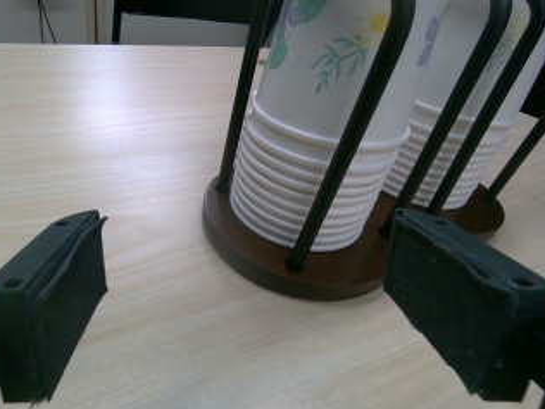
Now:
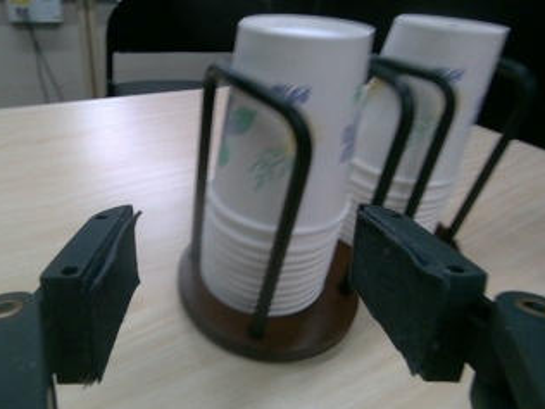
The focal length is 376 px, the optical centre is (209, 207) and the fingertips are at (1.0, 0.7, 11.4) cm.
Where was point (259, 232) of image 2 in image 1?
[316, 145]
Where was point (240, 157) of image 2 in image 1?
[301, 52]
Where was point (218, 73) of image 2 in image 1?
out of view
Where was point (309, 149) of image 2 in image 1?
[409, 25]
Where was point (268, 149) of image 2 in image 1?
[339, 38]
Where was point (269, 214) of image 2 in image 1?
[332, 123]
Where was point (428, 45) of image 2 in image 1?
out of view
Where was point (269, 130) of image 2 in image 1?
[345, 12]
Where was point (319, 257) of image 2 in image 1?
[374, 184]
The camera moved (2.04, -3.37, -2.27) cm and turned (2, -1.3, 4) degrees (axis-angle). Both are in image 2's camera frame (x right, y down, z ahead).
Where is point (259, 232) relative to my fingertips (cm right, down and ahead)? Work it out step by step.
In image 1: (316, 145)
Lens distortion: small
With the camera's turn undone = (316, 145) rotated by (-2, 1.3, -4) degrees = (321, 150)
Shift in y = 150 - 232 = -82 px
Pixels from centre = 150 - 207 = -57 px
Depth = (focal length * move down - pixels from centre * move ahead) / shift = (376 * (-3.37) - (-57) * (-2.27)) / (-82) = (-1267.12 - 129.39) / (-82) = -1396.51 / (-82) = 17.0 cm
Right of the camera = (x - centre x) * depth / focal length = (259 - 209) * 17.0 / 376 = 2.3 cm
Down from the camera = (y - centre y) * depth / focal length = (232 - 207) * 17.0 / 376 = 1.1 cm
From the fingertips = (right, down, depth) - fingertips = (2.3, 1.1, 17.0) - (1.0, 0.7, 11.4) = (1.3, 0.4, 5.6) cm
Would the fingertips close on that exact spot? no
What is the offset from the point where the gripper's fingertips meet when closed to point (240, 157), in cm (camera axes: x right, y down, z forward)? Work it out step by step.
In image 1: (301, 52)
Lens distortion: small
With the camera's turn undone = (301, 52) rotated by (-2, 1.3, -4) degrees = (298, 60)
Shift in y = 60 - 157 = -97 px
Pixels from centre = 60 - 207 = -147 px
Depth = (focal length * move down - pixels from centre * move ahead) / shift = (376 * (-3.37) - (-147) * (-2.27)) / (-97) = (-1267.12 - 333.69) / (-97) = -1600.81 / (-97) = 16.5 cm
Right of the camera = (x - centre x) * depth / focal length = (240 - 209) * 16.5 / 376 = 1.4 cm
Down from the camera = (y - centre y) * depth / focal length = (157 - 207) * 16.5 / 376 = -2.2 cm
From the fingertips = (right, down, depth) - fingertips = (1.4, -2.2, 16.5) - (1.0, 0.7, 11.4) = (0.4, -2.9, 5.1) cm
Would the fingertips close on that exact spot? no
